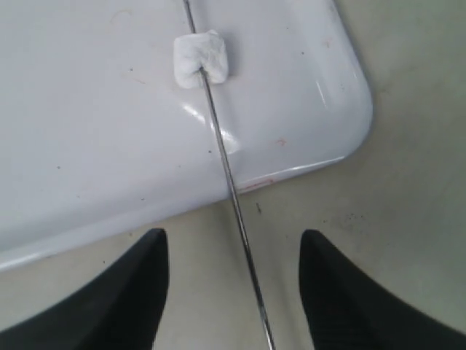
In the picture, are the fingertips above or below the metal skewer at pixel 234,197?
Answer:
The fingertips appear below the metal skewer at pixel 234,197 in the picture.
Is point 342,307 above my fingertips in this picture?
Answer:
No.
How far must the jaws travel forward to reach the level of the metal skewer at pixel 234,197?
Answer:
That'd be 1.6 inches.
